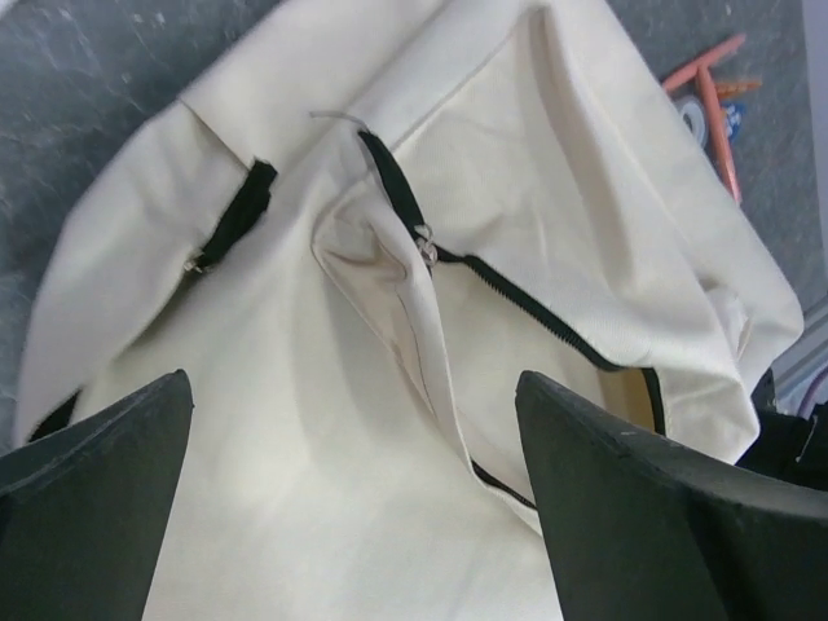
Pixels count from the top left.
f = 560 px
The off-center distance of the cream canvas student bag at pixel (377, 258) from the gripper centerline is 9 mm right.
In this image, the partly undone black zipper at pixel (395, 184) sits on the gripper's right.
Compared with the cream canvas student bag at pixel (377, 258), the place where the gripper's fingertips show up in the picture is lower.
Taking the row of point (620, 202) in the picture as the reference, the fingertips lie below it.
